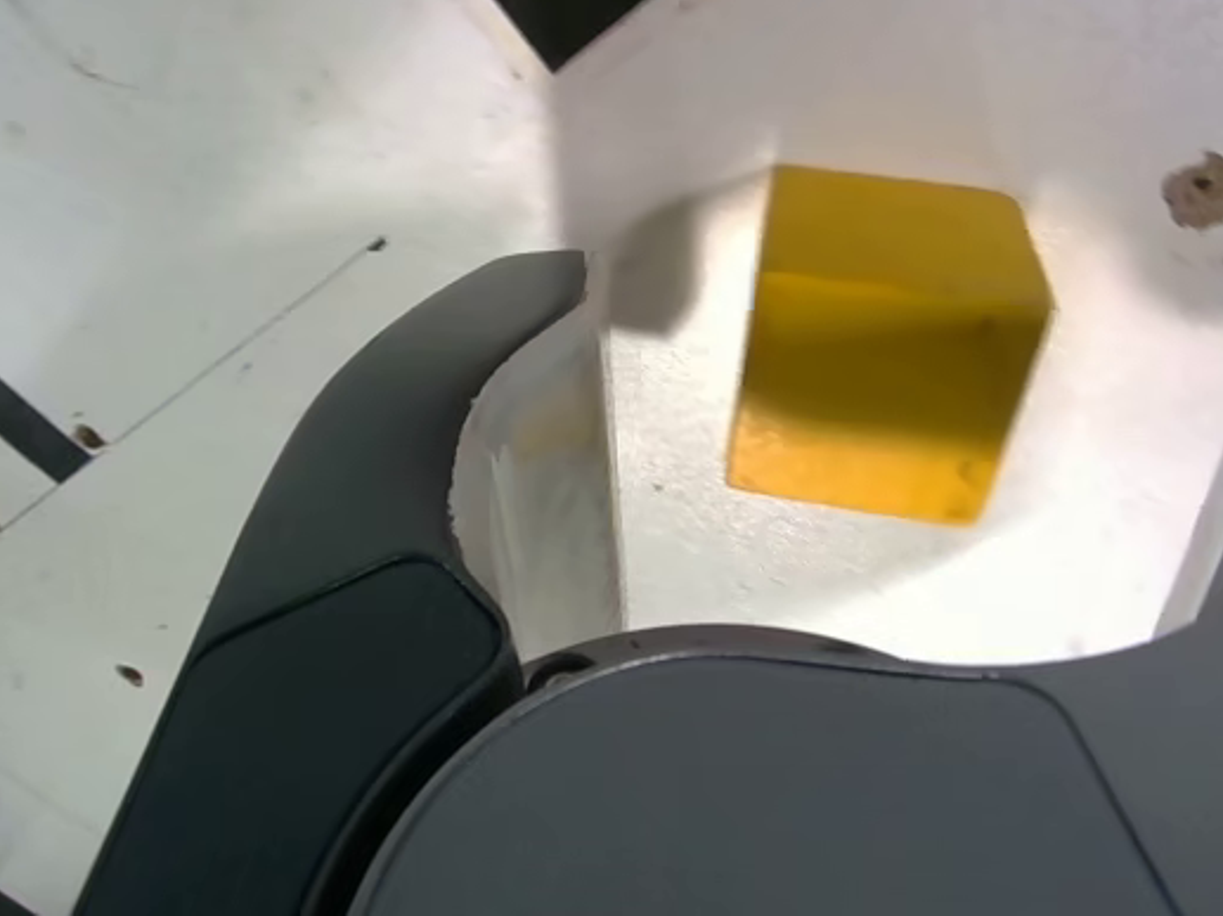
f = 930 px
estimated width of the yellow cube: 4 cm
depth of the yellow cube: 13 cm
